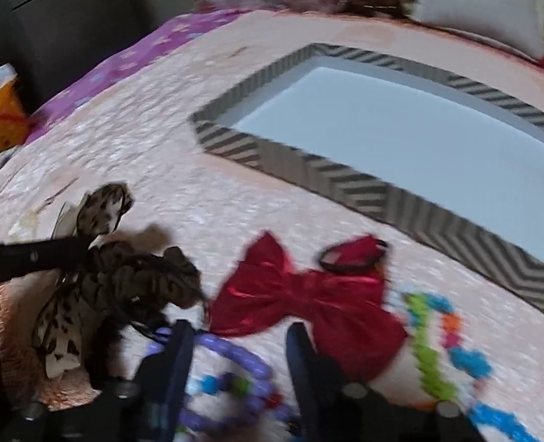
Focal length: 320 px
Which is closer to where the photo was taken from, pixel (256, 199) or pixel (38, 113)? Should be pixel (256, 199).
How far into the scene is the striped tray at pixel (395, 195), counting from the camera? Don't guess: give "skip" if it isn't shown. Somewhere near 7.1 in.
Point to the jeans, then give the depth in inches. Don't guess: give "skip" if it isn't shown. skip
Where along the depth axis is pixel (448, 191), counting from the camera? 8.6 in or so.
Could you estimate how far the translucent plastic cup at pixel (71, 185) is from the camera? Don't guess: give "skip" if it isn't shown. skip
